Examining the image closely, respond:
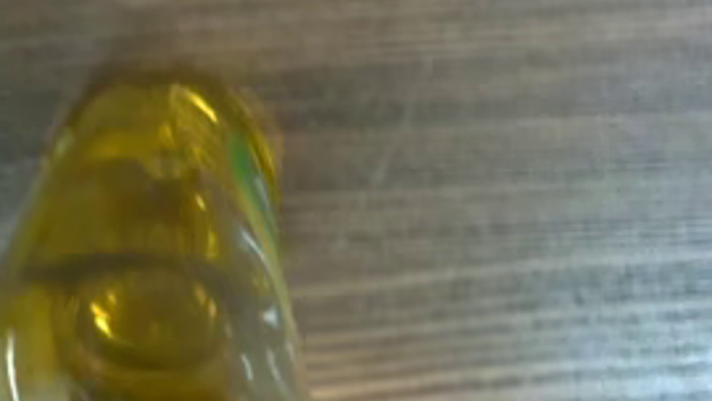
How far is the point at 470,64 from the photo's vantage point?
0.177 meters

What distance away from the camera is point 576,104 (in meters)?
0.183

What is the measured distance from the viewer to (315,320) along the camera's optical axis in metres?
0.190

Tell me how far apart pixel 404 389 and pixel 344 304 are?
2.6 centimetres

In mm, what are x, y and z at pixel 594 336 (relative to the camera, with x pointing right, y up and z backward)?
(51, -30, -202)

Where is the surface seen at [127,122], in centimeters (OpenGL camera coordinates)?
(-4.5, 1.6, -16.5)

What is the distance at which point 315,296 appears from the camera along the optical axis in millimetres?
189

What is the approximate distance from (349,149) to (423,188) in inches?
0.70

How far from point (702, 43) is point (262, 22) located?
0.085 m

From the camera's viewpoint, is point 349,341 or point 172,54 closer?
point 172,54

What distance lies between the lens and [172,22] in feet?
0.537

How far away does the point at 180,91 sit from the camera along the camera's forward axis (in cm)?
16.8

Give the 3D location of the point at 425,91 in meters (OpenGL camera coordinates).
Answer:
(0.013, 0.022, -0.177)

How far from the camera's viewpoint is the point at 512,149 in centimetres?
18.4

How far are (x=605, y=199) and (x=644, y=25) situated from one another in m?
0.036

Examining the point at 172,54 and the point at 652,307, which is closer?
the point at 172,54

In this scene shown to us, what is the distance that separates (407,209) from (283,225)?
0.085ft

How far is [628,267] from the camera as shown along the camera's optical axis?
0.648 feet

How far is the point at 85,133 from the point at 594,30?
0.331 ft

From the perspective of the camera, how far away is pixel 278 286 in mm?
181

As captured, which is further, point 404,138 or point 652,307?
point 652,307
